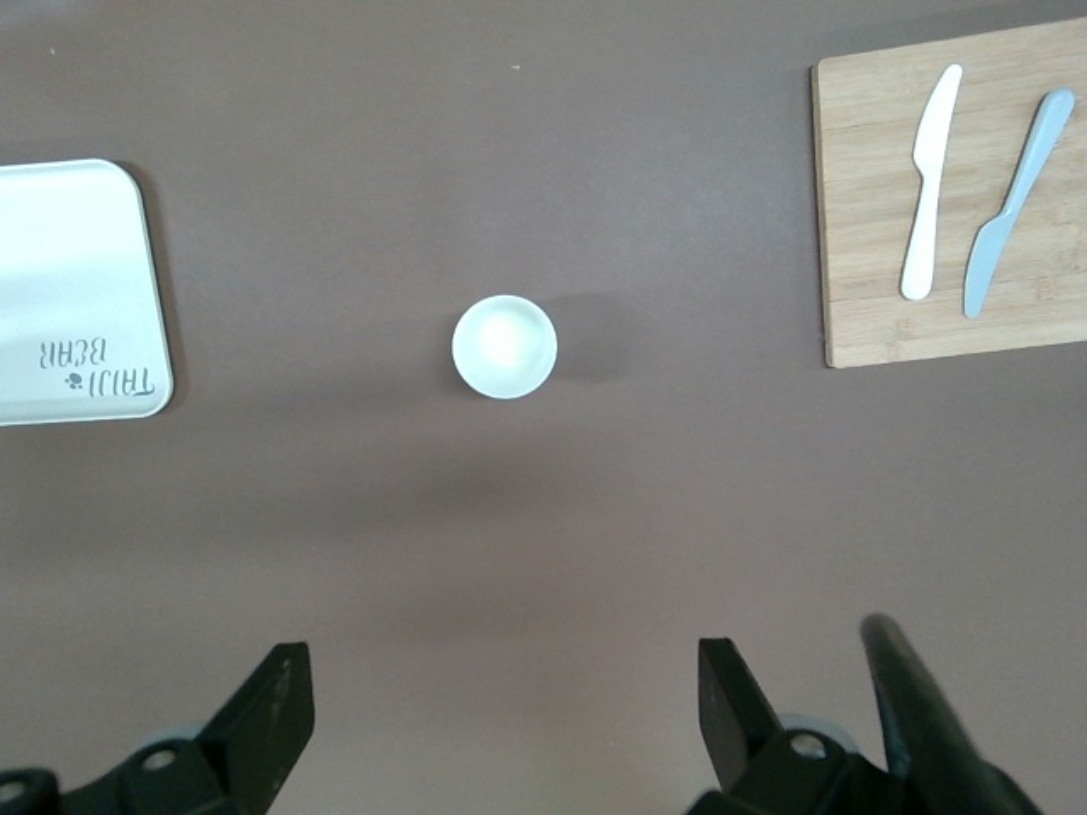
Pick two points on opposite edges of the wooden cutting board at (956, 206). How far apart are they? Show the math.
Actual span ≈ 23.8 cm
Opposite edges: (949, 41), (964, 354)
Span in the image = √((964 − 949)² + (354 − 41)²) = 313 px
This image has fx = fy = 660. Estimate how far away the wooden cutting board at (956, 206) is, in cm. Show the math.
Depth = focal length × actual span / span in the image = 660 × 23.8 / 313 = 50.2 cm
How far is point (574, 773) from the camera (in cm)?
63.8
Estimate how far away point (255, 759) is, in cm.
12.0
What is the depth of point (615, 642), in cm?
60.9
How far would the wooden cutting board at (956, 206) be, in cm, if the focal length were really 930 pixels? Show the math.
Depth = focal length × actual span / span in the image = 930 × 23.8 / 313 = 70.7 cm
